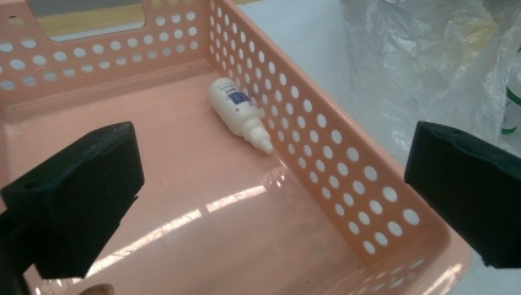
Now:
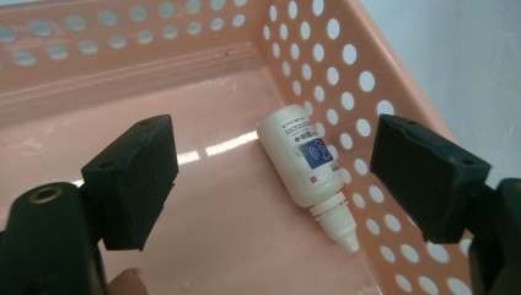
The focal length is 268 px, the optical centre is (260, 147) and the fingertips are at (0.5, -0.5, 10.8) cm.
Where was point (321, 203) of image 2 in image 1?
[244, 124]
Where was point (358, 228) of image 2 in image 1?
[271, 138]
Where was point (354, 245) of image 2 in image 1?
[269, 146]
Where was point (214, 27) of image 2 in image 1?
[179, 50]
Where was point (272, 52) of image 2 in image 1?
[216, 59]
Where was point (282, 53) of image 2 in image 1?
[220, 57]
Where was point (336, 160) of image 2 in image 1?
[256, 105]
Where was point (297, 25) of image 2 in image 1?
[222, 35]
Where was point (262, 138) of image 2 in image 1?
[210, 102]
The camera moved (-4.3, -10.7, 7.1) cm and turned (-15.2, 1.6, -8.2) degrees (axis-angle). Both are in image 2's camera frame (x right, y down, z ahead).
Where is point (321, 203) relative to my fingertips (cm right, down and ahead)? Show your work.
Match in image 1: (244, 124)
Lens distortion: small
Without the rotation = (244, 124) rotated by (15.2, -1.6, 8.2) degrees = (244, 46)
Disparity in y = 46 - 203 = -157 px
Pixels from centre = 46 - 147 = -101 px
Depth = (focal length × move down - pixels from centre × move ahead) / disparity = (268 × (-10.7) - (-101) × 7.1) / (-157) = (-2867.6 - (-717.1)) / (-157) = -2150.5 / (-157) = 13.7 cm
Right of the camera = (x - centre x) × depth / focal length = (321 - 260) × 13.7 / 268 = 3.1 cm
Down from the camera = (y - centre y) × depth / focal length = (203 - 147) × 13.7 / 268 = 2.9 cm
From the fingertips = (right, down, depth) - fingertips = (3.1, 2.9, 13.7) - (0.5, -0.5, 10.8) = (2.6, 3.4, 2.9) cm
Would closing now pinch that exact spot? no
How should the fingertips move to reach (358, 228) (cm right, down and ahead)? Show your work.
Match in image 1: (271, 138)
Lens distortion: small
Without the rotation = (271, 138) rotated by (15.2, -1.6, 8.2) degrees = (270, 66)
Disparity in y = 66 - 228 = -162 px
Pixels from centre = 66 - 147 = -81 px
Depth = (focal length × move down - pixels from centre × move ahead) / disparity = (268 × (-10.7) - (-81) × 7.1) / (-162) = (-2867.6 - (-575.1)) / (-162) = -2292.5 / (-162) = 14.2 cm
Right of the camera = (x - centre x) × depth / focal length = (358 - 260) × 14.2 / 268 = 5.2 cm
Down from the camera = (y - centre y) × depth / focal length = (228 - 147) × 14.2 / 268 = 4.3 cm
From the fingertips = (right, down, depth) - fingertips = (5.2, 4.3, 14.2) - (0.5, -0.5, 10.8) = (4.7, 4.8, 3.4) cm
Would closing now pinch that exact spot? no
